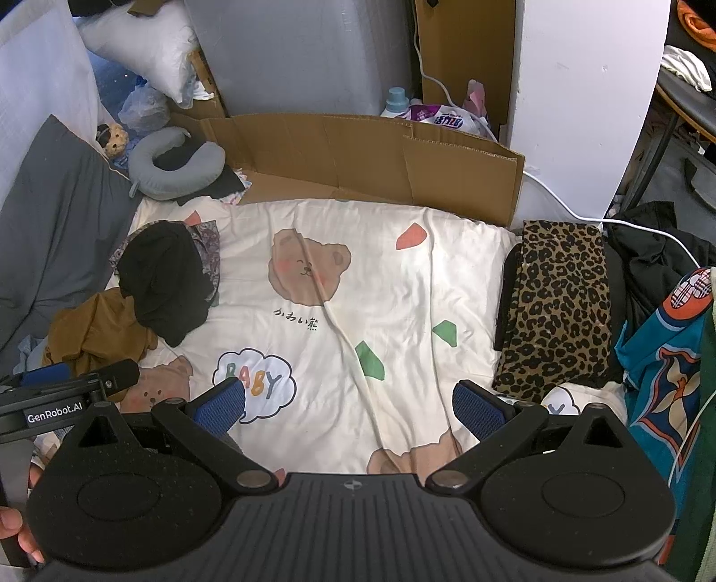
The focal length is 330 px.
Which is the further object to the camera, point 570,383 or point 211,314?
point 211,314

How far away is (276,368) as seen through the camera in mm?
591

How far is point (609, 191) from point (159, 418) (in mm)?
730

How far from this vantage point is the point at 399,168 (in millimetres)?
697

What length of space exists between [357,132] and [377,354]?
1.559 feet

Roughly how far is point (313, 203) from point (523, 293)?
0.536 m

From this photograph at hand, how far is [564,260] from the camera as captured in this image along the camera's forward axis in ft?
1.742

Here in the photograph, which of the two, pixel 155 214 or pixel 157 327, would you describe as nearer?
pixel 157 327

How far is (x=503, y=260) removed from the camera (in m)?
0.624

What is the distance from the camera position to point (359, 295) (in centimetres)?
64.8

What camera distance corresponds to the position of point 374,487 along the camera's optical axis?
5.5cm

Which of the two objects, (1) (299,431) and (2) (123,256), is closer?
(1) (299,431)

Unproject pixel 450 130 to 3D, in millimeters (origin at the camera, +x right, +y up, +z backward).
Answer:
(186, 335, -574)

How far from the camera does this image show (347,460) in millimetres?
490

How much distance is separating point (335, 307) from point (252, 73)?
2.028ft

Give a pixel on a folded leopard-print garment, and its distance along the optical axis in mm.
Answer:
(560, 305), 498 mm

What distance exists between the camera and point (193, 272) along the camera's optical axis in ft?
2.254

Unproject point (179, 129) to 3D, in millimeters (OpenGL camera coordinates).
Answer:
(-533, 525, -815)

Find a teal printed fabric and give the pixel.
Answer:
(662,372)
